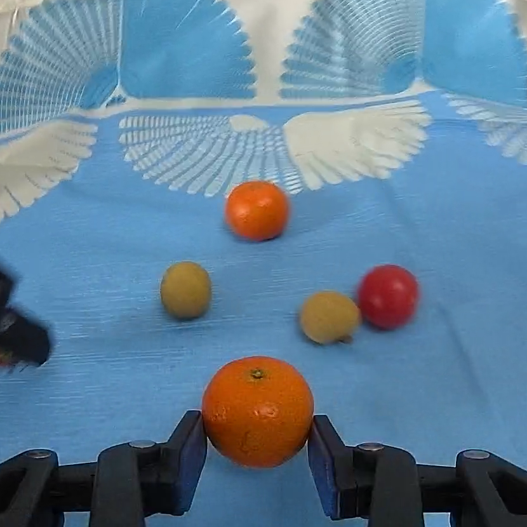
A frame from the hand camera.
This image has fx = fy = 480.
**Question:** What does the red tomato located at 388,293 measure across?
**Answer:** 1.1 inches

**Question:** open gripper how much for the small orange fruit located at 257,209?
**Answer:** 1.4 inches

**Question:** Check whether the width of the large orange located at 257,402 is under 2.7 inches.
**Answer:** Yep

**Question:** How far does the camera sit from the small orange fruit located at 257,209?
**Answer:** 10.3 inches

**Question:** Which one's further back, the large orange located at 257,402 or the red tomato located at 388,293?
**Answer:** The red tomato

